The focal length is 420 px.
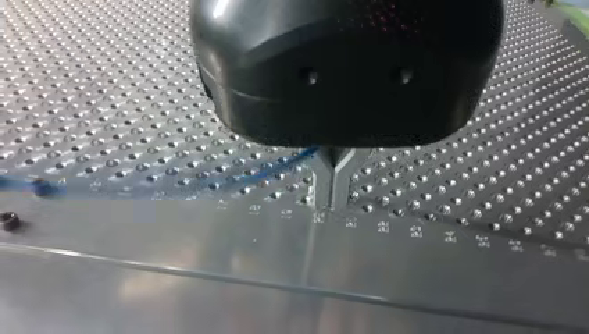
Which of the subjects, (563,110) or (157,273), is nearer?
(157,273)

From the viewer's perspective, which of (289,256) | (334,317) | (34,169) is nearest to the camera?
(334,317)

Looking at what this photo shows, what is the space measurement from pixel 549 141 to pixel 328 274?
0.250m

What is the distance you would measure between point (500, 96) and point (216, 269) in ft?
1.100

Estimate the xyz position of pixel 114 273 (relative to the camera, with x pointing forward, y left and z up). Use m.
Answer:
(0.213, 0.093, -0.047)

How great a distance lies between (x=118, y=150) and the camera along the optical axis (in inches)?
11.50

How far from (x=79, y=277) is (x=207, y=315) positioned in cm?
6.8

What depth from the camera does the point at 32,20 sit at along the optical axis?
459 millimetres

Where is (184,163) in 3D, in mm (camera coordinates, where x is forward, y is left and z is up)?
(288, 78, 11)

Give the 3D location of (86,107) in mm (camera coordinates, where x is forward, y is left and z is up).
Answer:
(331, 166, 56)

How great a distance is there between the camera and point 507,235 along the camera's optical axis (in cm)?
26.2

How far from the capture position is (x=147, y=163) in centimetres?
28.4

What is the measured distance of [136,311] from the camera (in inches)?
7.77

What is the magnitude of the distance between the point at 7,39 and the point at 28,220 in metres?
0.275

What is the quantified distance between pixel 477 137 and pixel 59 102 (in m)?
0.339

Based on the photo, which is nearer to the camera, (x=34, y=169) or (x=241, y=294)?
(x=241, y=294)

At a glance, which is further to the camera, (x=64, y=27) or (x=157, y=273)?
(x=64, y=27)

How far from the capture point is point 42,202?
0.247 m

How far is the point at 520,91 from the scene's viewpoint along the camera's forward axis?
431mm

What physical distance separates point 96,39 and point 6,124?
16.6 cm

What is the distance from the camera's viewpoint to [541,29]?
1.971ft

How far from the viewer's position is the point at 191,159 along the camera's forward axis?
0.292 m

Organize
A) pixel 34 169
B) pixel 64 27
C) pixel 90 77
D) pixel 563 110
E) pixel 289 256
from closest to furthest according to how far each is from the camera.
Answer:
1. pixel 289 256
2. pixel 34 169
3. pixel 90 77
4. pixel 563 110
5. pixel 64 27
